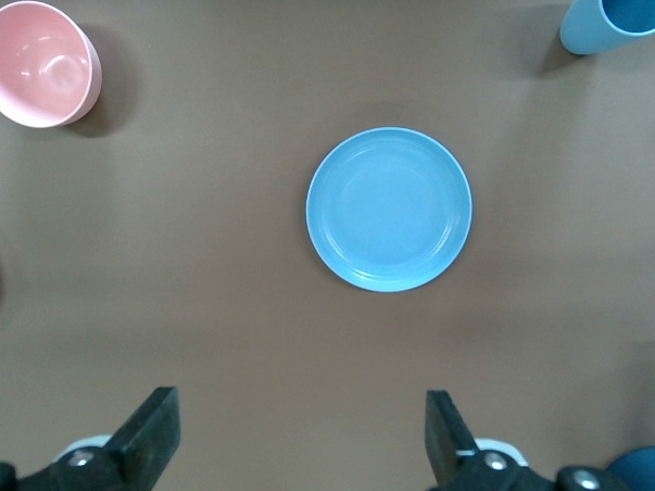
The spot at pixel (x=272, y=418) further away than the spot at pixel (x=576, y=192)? yes
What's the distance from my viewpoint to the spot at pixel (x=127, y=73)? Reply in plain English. The camera sees the spot at pixel (x=127, y=73) at a depth of 52.5 cm.
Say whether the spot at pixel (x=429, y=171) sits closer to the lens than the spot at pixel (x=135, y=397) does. yes
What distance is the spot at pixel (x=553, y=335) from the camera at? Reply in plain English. The spot at pixel (x=553, y=335) lies at roughly 53.7 cm from the camera.
